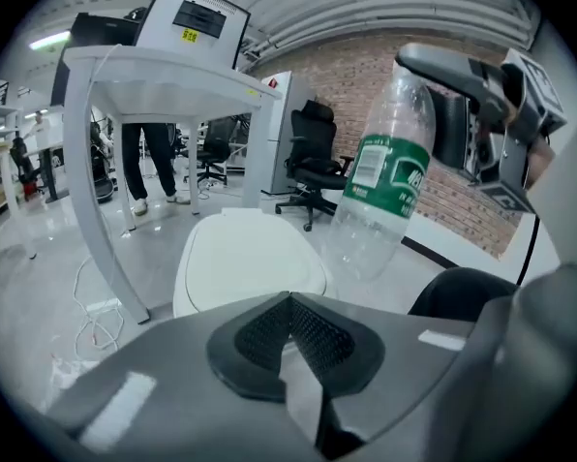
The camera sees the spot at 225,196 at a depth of 153.7 cm.
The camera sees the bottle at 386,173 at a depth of 8.7 cm.
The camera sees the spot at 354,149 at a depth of 144.8 cm.
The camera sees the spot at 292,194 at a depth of 200.5 cm.
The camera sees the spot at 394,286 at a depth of 78.6 cm.
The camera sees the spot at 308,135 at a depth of 120.8 cm.
